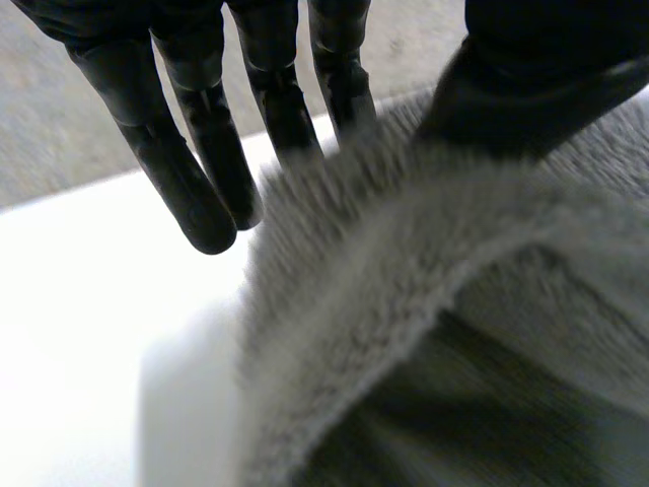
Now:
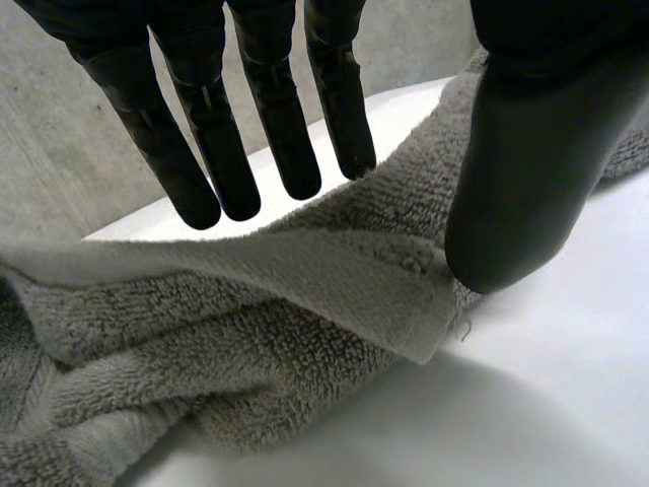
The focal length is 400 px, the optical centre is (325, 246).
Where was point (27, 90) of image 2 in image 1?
out of view
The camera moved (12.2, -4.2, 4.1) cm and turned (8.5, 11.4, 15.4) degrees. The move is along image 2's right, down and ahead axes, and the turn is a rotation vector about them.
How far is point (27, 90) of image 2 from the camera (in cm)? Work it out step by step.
In image 1: out of view, so can't triangulate
Estimated depth ≈ 50.5 cm
